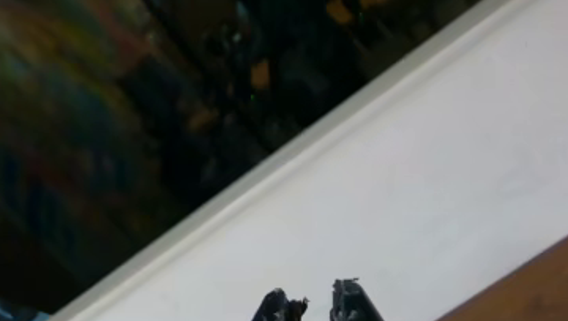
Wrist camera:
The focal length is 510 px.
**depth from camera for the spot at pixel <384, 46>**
1005 millimetres

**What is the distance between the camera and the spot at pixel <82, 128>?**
1037 millimetres

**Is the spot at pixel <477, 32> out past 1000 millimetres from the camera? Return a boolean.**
False

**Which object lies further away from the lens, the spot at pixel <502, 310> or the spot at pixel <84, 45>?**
The spot at pixel <84, 45>

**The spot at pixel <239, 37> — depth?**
1004 millimetres

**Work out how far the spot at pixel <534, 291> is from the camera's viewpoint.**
747 millimetres

